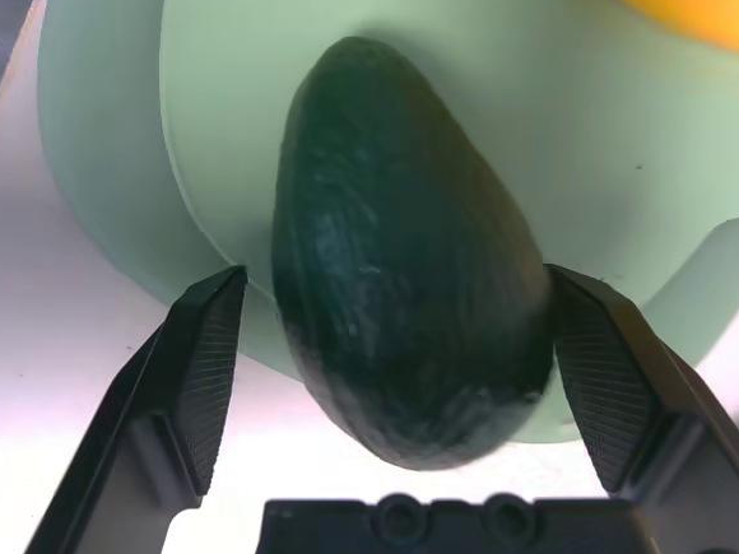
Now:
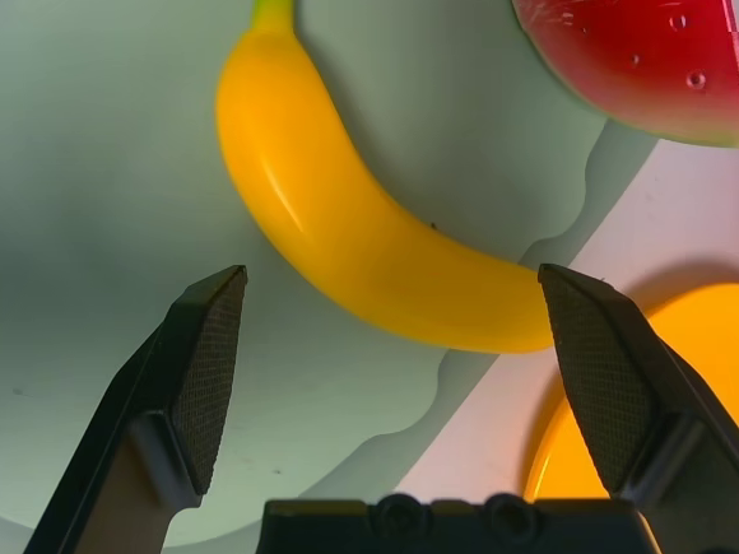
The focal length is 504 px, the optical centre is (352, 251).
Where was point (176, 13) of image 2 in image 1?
out of view
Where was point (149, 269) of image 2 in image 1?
[441, 68]
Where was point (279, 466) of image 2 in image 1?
[619, 281]
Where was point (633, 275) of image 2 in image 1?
out of view
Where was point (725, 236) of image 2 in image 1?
out of view
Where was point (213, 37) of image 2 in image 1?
out of view
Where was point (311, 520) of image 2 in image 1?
on the gripper
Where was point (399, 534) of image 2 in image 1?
on the gripper
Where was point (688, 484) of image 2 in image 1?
on the gripper
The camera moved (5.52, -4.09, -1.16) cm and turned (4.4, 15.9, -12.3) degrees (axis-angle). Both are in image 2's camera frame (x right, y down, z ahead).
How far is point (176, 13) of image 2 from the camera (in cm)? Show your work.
Match in image 1: out of view, so can't triangulate
Estimated depth ≈ 13.8 cm
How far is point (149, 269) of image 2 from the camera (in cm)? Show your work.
Match in image 1: (441, 68)
Lens distortion: small
With the camera's turn undone = (441, 68) rotated by (-4.4, -15.9, 12.3) degrees = (332, 121)
Shift in x = 332 - 149 = 183 px
Pixels from centre = 332 - 352 = -20 px
Depth = (focal length · move right - pixels from centre · move ahead) / shift = (504 · 5.52 - (-20) · (-1.16)) / 183 = (2782.08 - 23.2) / 183 = 2758.88 / 183 = 15.1 cm
